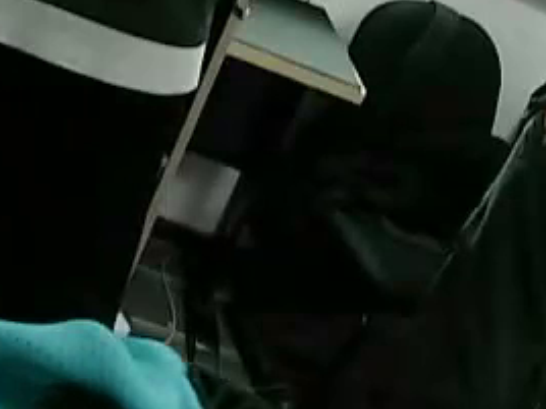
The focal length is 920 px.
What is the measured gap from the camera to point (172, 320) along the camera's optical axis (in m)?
2.047

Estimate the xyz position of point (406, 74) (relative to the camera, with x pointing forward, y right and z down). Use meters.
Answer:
(2.074, 0.294, -0.288)

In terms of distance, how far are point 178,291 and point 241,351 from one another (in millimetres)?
250

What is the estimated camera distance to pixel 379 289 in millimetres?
1812

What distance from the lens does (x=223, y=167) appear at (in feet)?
7.023

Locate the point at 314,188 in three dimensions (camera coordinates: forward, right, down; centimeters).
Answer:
(201.0, 9.1, -3.5)

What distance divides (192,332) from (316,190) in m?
0.418

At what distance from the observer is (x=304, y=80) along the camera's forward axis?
5.180 feet

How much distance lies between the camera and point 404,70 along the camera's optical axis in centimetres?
207.3

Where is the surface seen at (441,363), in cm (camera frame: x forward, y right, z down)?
(156.7, 28.5, 27.0)

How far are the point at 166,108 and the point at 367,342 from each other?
91.8 cm

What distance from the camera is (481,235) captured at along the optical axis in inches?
59.66

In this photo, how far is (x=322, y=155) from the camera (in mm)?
2012

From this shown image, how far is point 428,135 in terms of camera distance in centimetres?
212.0

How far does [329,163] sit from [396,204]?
205 mm

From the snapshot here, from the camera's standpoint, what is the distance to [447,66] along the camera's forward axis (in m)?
2.107
